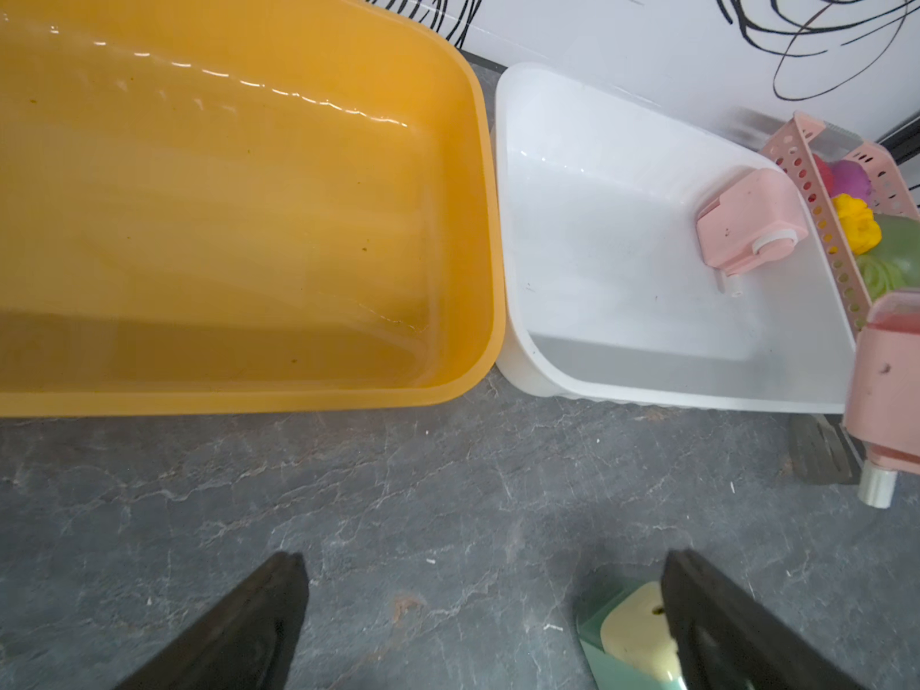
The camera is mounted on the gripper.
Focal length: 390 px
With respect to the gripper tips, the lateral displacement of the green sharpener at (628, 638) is 8.0 centimeters right.
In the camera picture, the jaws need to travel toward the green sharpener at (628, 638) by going down.
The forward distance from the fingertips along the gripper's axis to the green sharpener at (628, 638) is 5.8 centimeters.
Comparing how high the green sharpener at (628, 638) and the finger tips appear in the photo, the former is lower.
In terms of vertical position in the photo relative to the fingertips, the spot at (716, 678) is further down.
